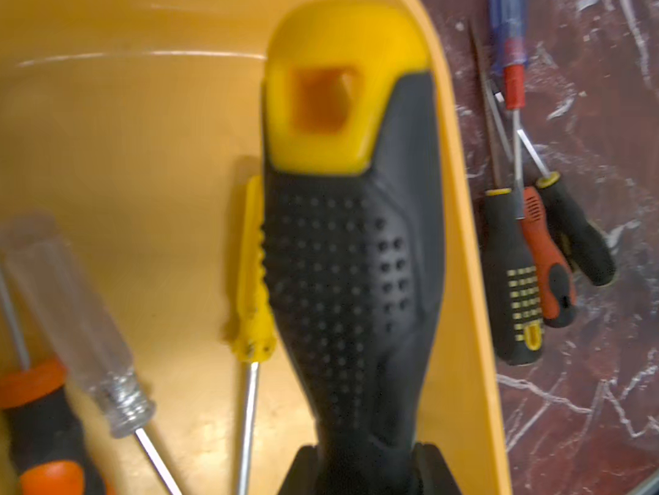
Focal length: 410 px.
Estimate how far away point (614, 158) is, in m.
0.326
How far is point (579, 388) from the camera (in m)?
0.299
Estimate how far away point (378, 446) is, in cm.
6.7
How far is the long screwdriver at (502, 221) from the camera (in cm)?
22.5
